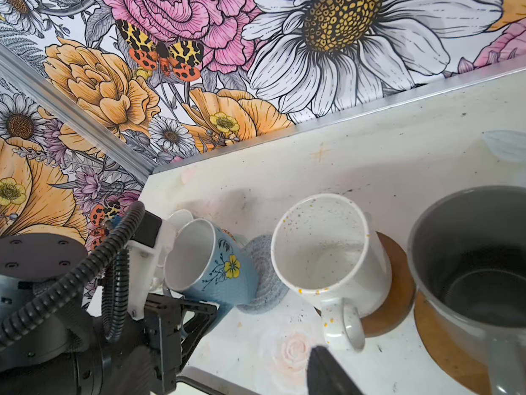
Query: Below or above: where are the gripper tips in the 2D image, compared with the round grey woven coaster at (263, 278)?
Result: The gripper tips appear below the round grey woven coaster at (263, 278) in the 2D image.
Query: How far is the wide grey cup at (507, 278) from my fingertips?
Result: About 0.260 m straight-line.
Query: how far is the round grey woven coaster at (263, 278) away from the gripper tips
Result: Approximately 0.299 m.
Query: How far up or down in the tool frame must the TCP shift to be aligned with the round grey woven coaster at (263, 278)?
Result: It's 0.175 m down.
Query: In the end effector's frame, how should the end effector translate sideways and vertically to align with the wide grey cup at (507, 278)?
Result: In gripper coordinates, pointing the fingers straight at the wide grey cup at (507, 278) calls for a shift of 0.225 m to the right and 0.066 m down.
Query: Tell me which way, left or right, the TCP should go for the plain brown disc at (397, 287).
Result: Right.
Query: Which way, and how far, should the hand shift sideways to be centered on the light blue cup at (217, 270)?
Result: 0.009 m to the left, more or less.
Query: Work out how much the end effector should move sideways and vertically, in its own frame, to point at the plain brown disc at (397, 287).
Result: It's 0.169 m to the right and 0.109 m down in the gripper's frame.
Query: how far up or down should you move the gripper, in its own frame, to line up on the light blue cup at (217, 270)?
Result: The TCP, moving up or down in the gripper's own frame to center on the light blue cup at (217, 270), needs to go 0.114 m down.
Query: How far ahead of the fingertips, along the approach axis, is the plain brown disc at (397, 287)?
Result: Around 0.149 m forward.
